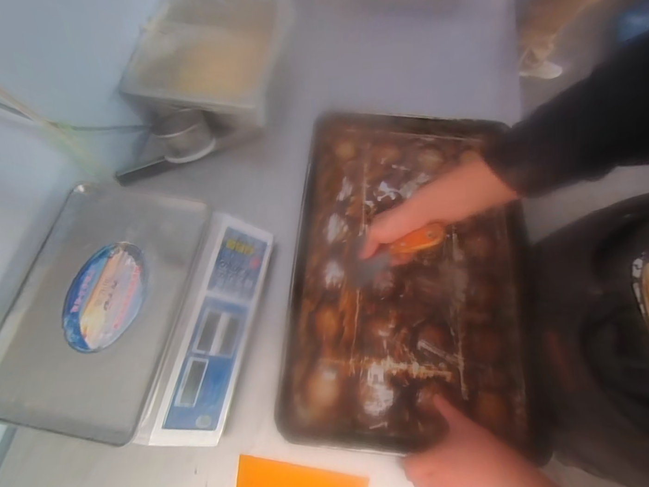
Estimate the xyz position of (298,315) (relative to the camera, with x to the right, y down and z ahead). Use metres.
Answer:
(-0.044, 0.122, 0.530)

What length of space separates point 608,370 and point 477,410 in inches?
8.80

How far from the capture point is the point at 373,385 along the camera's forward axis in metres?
0.502

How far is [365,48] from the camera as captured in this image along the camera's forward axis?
122.2 cm

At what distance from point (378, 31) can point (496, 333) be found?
1.159 meters

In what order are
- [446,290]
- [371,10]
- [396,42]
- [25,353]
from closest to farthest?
[25,353] → [446,290] → [371,10] → [396,42]

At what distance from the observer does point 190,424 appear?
0.426 meters

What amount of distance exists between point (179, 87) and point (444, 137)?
1.769 ft

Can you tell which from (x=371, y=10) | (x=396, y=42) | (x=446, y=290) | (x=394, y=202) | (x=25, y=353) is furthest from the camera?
(x=396, y=42)

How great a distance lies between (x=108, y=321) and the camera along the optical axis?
1.411ft

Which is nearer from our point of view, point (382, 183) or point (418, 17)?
point (382, 183)

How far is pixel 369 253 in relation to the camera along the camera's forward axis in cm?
52.0

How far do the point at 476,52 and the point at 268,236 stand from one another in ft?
4.342

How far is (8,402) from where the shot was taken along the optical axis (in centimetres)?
38.0

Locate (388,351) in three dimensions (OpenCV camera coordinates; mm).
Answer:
(110, 185, 533)

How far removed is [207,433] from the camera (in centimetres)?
43.7

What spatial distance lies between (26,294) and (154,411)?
27.7cm

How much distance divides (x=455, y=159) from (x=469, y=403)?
45.5 cm

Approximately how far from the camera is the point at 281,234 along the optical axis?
71.6cm

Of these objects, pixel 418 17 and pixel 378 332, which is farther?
pixel 418 17

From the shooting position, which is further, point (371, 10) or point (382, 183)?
point (371, 10)

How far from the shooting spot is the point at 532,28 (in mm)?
1262

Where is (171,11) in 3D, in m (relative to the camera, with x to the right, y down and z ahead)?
(-0.320, -0.487, 0.651)
